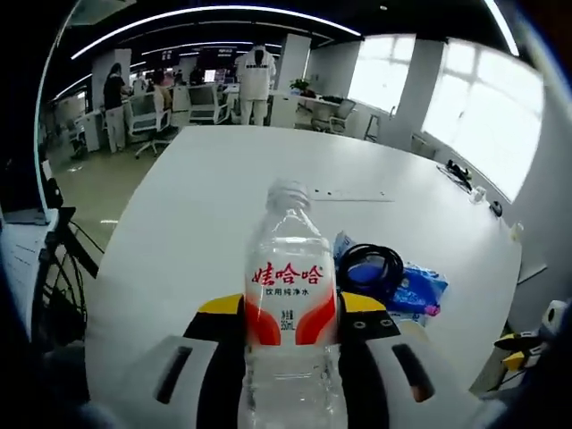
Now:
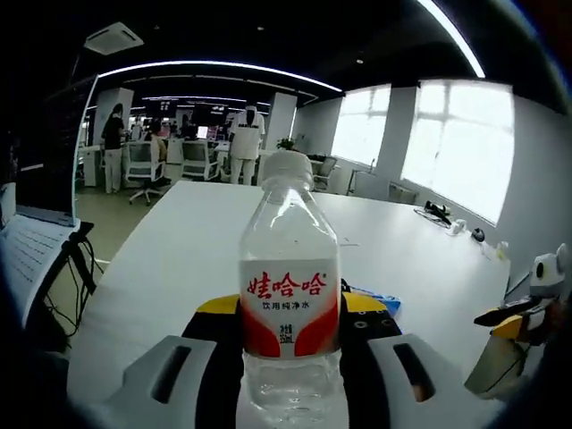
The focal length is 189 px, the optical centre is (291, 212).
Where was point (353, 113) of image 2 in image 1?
[373, 59]
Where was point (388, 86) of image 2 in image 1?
[412, 36]
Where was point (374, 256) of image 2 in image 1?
[410, 217]
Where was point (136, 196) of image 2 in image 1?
[142, 149]
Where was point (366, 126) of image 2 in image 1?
[387, 73]
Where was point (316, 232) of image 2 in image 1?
moved
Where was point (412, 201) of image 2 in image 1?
[432, 156]
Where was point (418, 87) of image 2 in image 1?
[446, 43]
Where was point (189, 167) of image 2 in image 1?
[197, 112]
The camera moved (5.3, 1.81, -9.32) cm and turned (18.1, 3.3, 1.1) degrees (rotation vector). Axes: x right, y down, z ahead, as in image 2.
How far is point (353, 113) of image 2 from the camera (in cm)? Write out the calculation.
Match in image 1: (373, 59)
Lens distortion: too large to triangulate
Depth ≈ 394.3 cm
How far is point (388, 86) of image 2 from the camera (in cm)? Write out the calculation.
Match in image 1: (412, 36)
Lens distortion: too large to triangulate
Depth ≈ 278.1 cm
